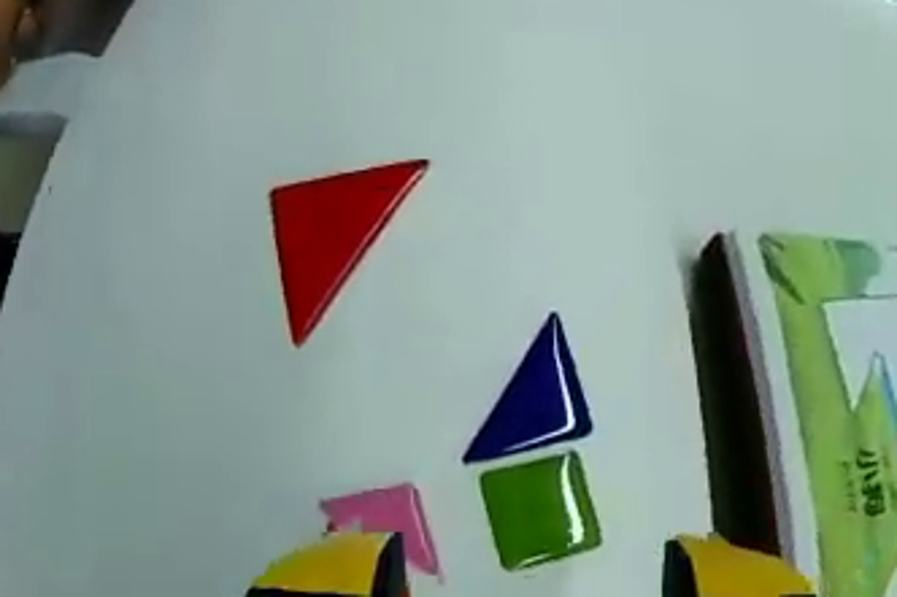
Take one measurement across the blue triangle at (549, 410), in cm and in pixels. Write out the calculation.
Real size ≈ 3.1 cm
Edge pixels: (505, 384), (588, 434)
Size in the image = √((588 - 505)² + (434 - 384)²) = 97 px
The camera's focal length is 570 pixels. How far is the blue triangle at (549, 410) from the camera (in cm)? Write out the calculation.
Distance from the camera = focal length × real size / size in the image = 570 × 3.1 / 97 = 18.2 cm
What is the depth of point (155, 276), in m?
0.17
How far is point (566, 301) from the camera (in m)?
0.20
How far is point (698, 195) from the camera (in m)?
0.23
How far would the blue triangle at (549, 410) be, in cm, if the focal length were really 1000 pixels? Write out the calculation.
Distance from the camera = focal length × real size / size in the image = 1000 × 3.1 / 97 = 32.0 cm
